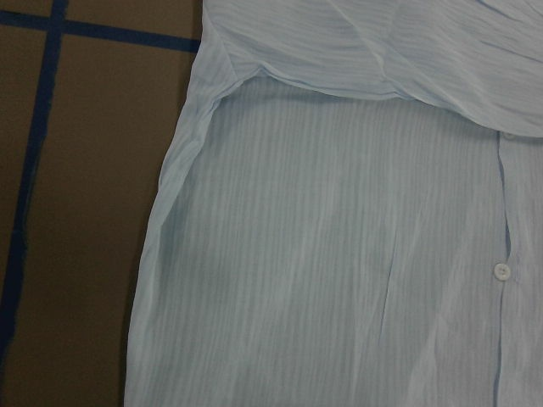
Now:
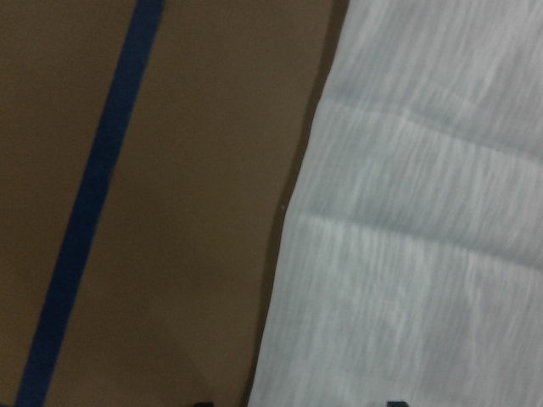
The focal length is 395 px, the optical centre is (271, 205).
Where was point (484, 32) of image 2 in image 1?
[222, 364]
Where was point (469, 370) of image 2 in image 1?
out of view
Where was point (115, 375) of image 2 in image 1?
out of view
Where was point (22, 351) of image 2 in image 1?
out of view
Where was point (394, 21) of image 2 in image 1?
[159, 378]
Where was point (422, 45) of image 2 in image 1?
[182, 387]
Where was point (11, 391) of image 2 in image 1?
out of view
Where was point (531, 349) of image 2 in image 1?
out of view
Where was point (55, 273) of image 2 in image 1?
out of view
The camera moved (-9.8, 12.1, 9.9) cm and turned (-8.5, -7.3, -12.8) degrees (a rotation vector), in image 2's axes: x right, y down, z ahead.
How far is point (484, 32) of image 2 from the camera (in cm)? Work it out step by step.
In image 1: (222, 364)
Lens distortion: small
Corrected for the turn = (222, 364) rotated by (8.5, 7.3, 12.8) degrees = (248, 290)
Parallax in y = 290 - 32 = 258 px
Pixels from centre = 290 - 205 = 85 px
Depth = (focal length * move down - pixels from centre * move ahead) / parallax = (395 * 12.1 - 85 * 9.9) / 258 = (4779.5 - 841.5) / 258 = 3938 / 258 = 15.3 cm
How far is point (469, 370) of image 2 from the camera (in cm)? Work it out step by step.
In image 1: out of view, so can't triangulate
Depth ~ 15.6 cm
